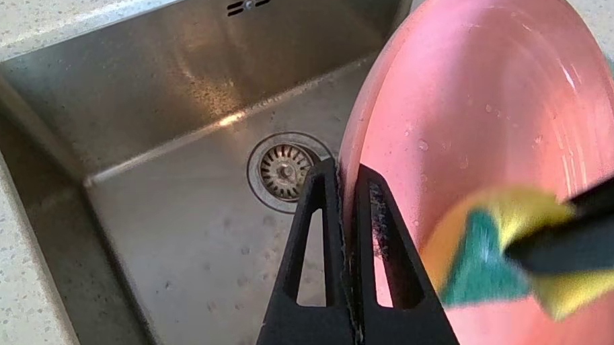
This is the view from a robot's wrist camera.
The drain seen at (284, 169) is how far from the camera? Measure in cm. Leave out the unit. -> 58.3
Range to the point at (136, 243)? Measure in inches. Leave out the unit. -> 20.1
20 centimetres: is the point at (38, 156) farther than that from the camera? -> Yes
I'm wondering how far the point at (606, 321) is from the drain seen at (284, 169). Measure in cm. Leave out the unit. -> 42.3
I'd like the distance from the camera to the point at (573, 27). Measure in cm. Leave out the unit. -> 21.7
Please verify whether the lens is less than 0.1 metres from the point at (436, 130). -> No
